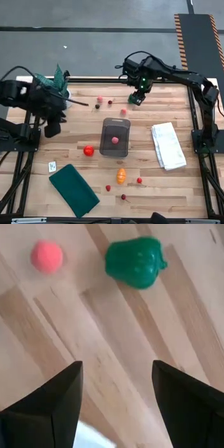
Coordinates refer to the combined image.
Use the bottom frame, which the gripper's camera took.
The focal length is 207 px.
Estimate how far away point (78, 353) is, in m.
0.256
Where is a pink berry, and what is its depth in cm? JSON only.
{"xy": [46, 256], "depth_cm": 19.8}
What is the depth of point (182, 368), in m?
0.263
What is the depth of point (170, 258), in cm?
22.0
